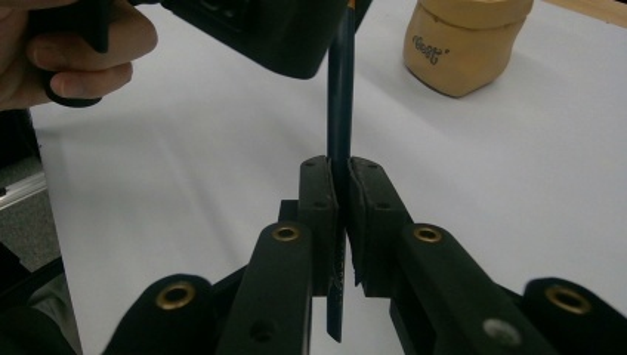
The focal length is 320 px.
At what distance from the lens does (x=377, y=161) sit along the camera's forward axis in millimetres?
228

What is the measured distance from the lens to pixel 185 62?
0.324 m

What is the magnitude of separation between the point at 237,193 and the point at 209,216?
24mm

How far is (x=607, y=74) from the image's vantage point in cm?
26.5

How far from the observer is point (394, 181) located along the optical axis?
21.5 cm

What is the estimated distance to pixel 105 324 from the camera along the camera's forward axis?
6.81 inches

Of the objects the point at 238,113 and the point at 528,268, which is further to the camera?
the point at 238,113

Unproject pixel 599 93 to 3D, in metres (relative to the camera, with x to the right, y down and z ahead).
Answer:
(0.226, -0.066, 0.251)

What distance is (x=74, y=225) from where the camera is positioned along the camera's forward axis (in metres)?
0.214

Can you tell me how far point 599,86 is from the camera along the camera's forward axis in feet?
0.843

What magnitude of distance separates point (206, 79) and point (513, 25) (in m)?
0.255

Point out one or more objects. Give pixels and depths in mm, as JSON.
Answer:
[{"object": "tan cup", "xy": [462, 45], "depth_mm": 227}]

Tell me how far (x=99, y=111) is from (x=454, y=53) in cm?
30.0

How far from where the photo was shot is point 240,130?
0.258 m

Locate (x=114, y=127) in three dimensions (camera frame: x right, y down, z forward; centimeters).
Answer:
(-16.8, -4.2, 27.1)

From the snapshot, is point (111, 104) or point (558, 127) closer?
point (558, 127)

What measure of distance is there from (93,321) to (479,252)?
217mm

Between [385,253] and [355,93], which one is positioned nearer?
[385,253]
